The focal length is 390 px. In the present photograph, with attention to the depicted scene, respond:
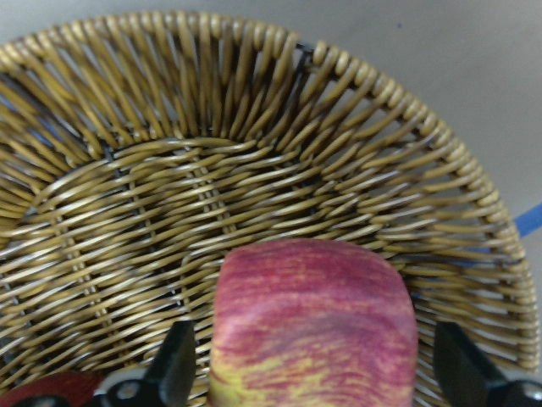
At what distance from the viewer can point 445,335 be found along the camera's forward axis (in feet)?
0.44

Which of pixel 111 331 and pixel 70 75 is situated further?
pixel 111 331

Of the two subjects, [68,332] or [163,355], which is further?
[68,332]

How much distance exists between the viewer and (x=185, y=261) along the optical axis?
161mm

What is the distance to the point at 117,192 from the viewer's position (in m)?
0.15

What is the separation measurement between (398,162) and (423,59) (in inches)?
1.69

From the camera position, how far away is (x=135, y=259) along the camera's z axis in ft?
0.52

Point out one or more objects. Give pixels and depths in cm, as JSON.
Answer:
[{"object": "apple", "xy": [313, 322], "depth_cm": 10.5}]

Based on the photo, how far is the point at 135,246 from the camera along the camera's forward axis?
15.8 cm

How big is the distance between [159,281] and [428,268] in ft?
0.36

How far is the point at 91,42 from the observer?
0.12 m

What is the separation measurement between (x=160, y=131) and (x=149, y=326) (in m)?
0.08

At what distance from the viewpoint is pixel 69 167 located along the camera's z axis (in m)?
0.15

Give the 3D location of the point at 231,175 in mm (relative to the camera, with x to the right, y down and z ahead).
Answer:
(-17, -11, 155)

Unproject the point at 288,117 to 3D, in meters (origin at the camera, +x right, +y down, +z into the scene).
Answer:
(0.005, -0.032, 0.146)

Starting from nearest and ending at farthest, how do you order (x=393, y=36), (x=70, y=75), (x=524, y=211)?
(x=70, y=75) → (x=393, y=36) → (x=524, y=211)

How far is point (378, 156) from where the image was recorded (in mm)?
150

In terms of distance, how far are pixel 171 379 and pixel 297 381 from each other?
0.128ft
